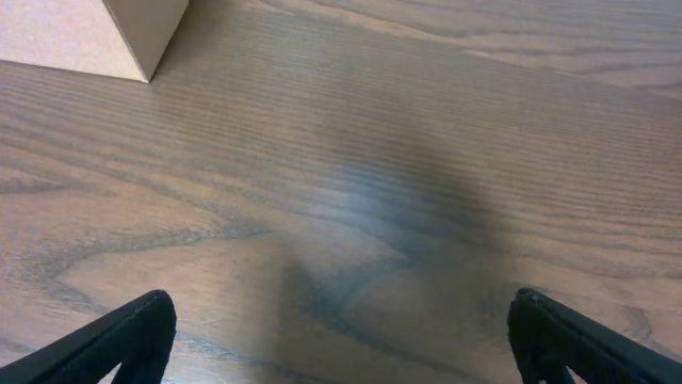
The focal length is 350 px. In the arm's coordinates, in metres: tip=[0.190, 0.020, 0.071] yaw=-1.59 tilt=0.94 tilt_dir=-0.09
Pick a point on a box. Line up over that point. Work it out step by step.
Box: pixel (93, 36)
Spot straight below the gripper: (321, 345)
Error right in the picture ~ -0.140 m
Error up in the picture ~ 0.160 m
Picture right, in the arm's axes = (cos(yaw), sin(yaw)) = (cos(-1.59), sin(-1.59)) = (-0.019, -1.000)
Picture up, in the arm's axes = (-sin(yaw), cos(yaw)) = (1.000, -0.019)
Move = error right * picture right + error up * picture up = -0.140 * (-0.019, -1.000) + 0.160 * (1.000, -0.019) = (0.163, 0.137) m
New position = tip + move = (0.190, 0.020) + (0.163, 0.137) = (0.353, 0.157) m
Length of the move = sqrt(0.163**2 + 0.137**2) = 0.213 m
Lined up to begin with (within 0.02 m)? 0.213 >= 0.02, so no
